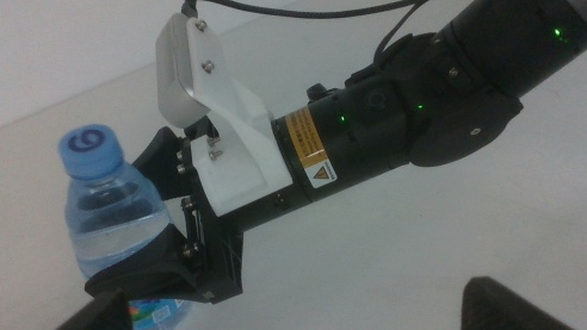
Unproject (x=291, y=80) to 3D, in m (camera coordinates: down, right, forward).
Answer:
(-0.100, -0.002, 0.641)

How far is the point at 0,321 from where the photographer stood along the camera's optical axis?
405 millimetres

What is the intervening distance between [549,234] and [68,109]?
51.6 centimetres

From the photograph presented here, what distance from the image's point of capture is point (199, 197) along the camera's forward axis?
309mm

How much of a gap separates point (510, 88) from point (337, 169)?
9.9 cm

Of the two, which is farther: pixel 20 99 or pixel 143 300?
pixel 20 99

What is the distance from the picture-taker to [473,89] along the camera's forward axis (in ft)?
0.921

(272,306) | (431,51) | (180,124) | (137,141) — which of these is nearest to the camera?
(180,124)

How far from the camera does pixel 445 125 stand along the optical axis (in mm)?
286

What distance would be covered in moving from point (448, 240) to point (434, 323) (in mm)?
81

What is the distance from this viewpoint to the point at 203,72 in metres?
0.267

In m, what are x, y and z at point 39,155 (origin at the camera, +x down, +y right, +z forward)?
(-0.010, -0.263, 0.563)

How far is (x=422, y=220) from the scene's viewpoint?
0.451 m

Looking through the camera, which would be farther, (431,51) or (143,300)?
(143,300)

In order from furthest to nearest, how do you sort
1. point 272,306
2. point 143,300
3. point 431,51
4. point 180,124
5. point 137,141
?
point 137,141
point 272,306
point 143,300
point 431,51
point 180,124

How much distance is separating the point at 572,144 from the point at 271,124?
13.64 inches

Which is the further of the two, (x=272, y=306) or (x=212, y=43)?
(x=272, y=306)

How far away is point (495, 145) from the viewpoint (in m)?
0.518

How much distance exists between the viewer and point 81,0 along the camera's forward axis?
591 mm

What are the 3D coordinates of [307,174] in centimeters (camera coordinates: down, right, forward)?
(0.5, 0.8, 30.0)

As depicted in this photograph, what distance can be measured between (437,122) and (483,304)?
19.1cm

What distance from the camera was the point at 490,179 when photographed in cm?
48.3

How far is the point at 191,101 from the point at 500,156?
346 mm
